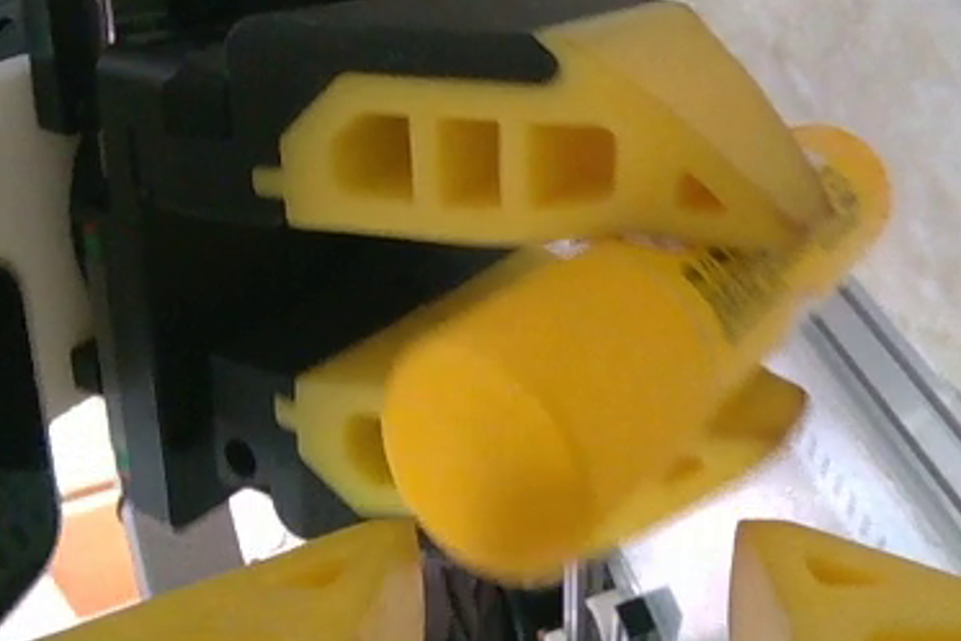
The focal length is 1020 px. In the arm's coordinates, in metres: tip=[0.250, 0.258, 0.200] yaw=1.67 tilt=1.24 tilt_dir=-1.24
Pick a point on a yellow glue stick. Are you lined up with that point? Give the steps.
Yellow glue stick: at (532, 415)
Spot straight below the gripper: (576, 571)
Gap right in the picture ≈ -0.009 m
Gap up in the picture ≈ 0.012 m
Picture right, in the arm's axes = (cos(yaw), sin(yaw)) = (cos(1.67), sin(1.67)) = (-0.099, 0.995)
Picture up, in the arm's axes = (-sin(yaw), cos(yaw)) = (-0.995, -0.099)
Move = gap right * picture right + gap up * picture up = -0.009 * (-0.099, 0.995) + 0.012 * (-0.995, -0.099) = (-0.011, -0.010) m
Target = tip + move = (0.250, 0.258) + (-0.011, -0.010) = (0.239, 0.248) m
Distance to move = sqrt((-0.011)^2 + (-0.010)^2) = 0.015 m
Lined up (within 0.02 m)? 0.015 < 0.02, so yes
